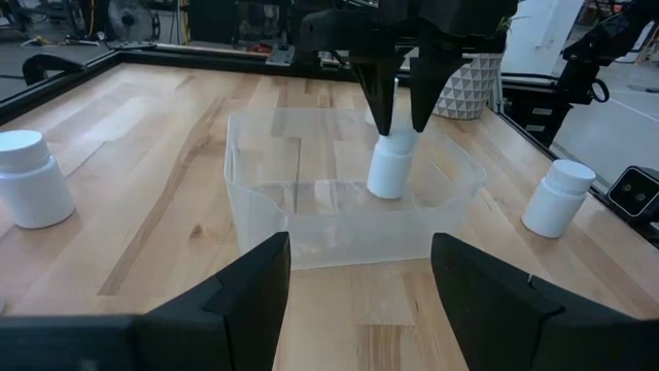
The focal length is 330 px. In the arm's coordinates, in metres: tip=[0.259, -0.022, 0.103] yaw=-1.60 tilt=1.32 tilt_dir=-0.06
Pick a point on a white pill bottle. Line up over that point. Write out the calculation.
White pill bottle: pixel (391, 168)
Going straight down, the gripper lands: below the picture
Gap right in the picture ≈ 0.062 m
Gap up in the picture ≈ 0.215 m
Picture right, in the arm's axes = (cos(yaw), sin(yaw)) = (cos(-1.60), sin(-1.60)) = (-0.029, -1.000)
Picture up, in the arm's axes = (-sin(yaw), cos(yaw)) = (1.000, -0.029)
Move = gap right * picture right + gap up * picture up = 0.062 * (-0.029, -1.000) + 0.215 * (1.000, -0.029) = (0.213, -0.068) m
Goal = tip + move = (0.259, -0.022) + (0.213, -0.068) = (0.472, -0.090) m
Distance to move = sqrt(0.213^2 + (-0.068)^2) = 0.224 m
Lined up before the move (within 0.02 m)? 0.224 >= 0.02, so no
